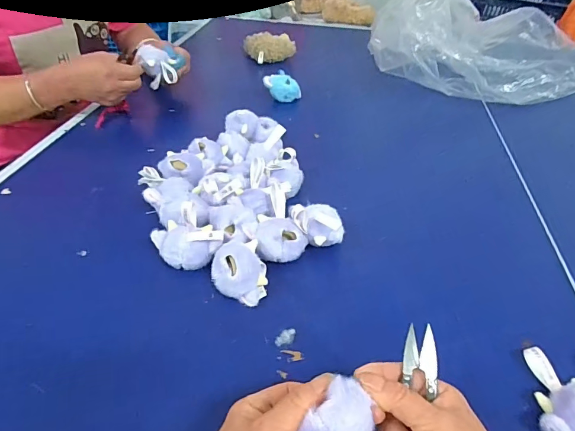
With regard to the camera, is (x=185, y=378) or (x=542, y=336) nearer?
(x=185, y=378)

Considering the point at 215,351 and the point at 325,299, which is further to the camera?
the point at 325,299

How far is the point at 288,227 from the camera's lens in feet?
1.469

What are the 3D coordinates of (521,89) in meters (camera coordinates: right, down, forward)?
(0.480, -0.259, 0.824)

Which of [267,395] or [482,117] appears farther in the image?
[482,117]

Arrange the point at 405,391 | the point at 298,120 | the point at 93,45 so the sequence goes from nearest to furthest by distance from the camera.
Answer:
the point at 405,391 < the point at 298,120 < the point at 93,45

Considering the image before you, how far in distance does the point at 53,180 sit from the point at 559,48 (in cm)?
93.2

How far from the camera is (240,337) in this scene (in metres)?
0.387

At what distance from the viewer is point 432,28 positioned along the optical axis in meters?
0.744

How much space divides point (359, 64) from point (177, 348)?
30.72 inches

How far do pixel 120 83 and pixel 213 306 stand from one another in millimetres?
426

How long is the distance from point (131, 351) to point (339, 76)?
0.729 metres

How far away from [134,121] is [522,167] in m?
0.659

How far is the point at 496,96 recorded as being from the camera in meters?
0.803

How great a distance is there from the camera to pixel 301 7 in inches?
56.40

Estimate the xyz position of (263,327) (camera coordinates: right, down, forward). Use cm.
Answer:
(-2.3, 11.0, 39.6)

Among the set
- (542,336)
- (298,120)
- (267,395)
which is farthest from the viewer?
(298,120)

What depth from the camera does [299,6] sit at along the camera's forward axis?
142.8cm

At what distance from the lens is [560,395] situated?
33.1cm

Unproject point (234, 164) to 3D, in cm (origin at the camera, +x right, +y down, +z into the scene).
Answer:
(-7.7, -7.3, 57.9)

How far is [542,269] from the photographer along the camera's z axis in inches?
19.08

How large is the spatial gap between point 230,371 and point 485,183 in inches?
18.86

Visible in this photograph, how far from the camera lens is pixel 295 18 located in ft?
4.384
